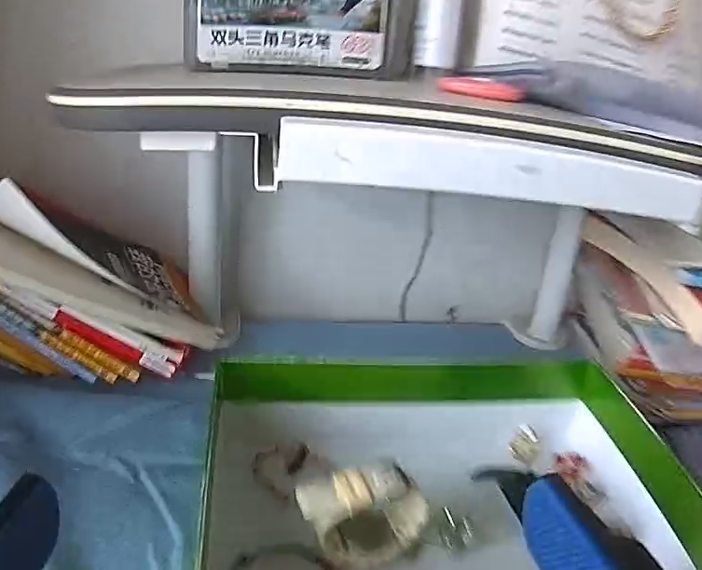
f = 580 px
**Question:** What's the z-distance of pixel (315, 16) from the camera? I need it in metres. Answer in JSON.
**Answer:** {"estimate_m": 0.346}

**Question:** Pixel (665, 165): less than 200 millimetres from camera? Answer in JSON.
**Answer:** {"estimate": false}

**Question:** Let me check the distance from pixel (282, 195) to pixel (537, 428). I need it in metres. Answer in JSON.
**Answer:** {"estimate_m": 0.317}

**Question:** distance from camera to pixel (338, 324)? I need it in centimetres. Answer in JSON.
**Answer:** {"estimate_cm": 59.3}

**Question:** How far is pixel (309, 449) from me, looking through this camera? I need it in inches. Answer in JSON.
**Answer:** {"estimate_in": 14.1}

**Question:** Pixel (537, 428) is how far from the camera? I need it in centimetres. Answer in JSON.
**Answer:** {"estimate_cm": 39.8}

